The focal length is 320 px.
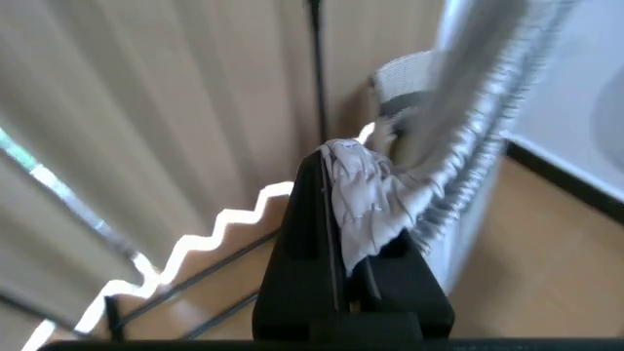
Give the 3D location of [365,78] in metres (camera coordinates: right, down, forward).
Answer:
(0.203, -0.338, 1.140)

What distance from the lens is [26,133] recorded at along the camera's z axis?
609 mm

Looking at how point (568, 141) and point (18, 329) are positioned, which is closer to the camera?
point (18, 329)

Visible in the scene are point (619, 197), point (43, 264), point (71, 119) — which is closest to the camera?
point (71, 119)

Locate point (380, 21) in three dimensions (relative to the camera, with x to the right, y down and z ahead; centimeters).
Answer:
(23.2, -48.2, 101.6)

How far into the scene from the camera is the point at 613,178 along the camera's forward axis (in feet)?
3.352

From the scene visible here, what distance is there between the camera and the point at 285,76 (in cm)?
90.3

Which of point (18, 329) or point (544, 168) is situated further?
point (544, 168)

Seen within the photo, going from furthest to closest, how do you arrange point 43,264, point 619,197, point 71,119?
1. point 619,197
2. point 43,264
3. point 71,119

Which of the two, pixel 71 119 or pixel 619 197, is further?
pixel 619 197

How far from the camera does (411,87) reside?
1.088 metres

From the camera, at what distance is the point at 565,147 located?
1085mm

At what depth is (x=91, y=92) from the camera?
2.087ft

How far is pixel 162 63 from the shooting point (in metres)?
0.691

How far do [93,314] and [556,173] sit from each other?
5.351 feet

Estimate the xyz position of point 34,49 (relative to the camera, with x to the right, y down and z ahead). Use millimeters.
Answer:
(-477, -215, 556)

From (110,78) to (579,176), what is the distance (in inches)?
55.54

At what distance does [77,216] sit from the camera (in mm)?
778

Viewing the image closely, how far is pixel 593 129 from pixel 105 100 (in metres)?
1.362

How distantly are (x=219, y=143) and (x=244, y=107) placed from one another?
12.3 centimetres

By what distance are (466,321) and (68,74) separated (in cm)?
113.1

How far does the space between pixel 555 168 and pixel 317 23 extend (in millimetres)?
1053

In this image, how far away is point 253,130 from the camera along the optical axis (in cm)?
97.2
